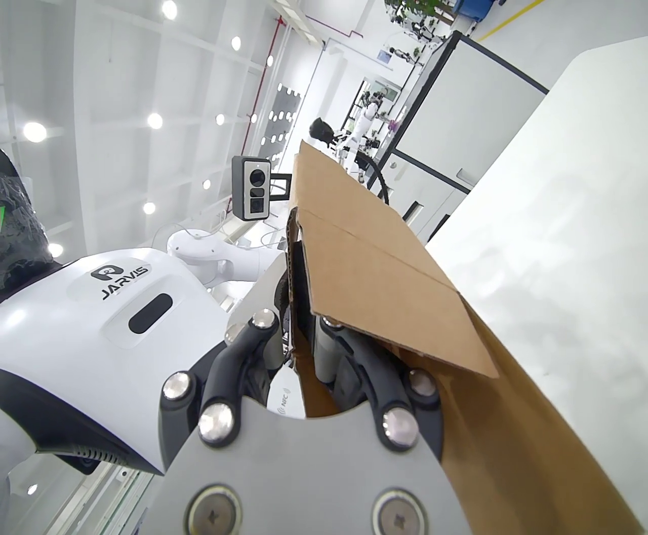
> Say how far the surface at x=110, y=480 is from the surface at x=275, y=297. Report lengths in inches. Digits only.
261.8
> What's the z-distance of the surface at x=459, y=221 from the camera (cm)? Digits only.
58.5
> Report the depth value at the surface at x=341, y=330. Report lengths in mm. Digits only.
85
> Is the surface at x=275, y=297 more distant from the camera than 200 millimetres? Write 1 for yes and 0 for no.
0
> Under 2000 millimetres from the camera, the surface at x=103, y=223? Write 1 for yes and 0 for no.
0
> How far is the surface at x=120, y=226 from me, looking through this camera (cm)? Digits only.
406.1
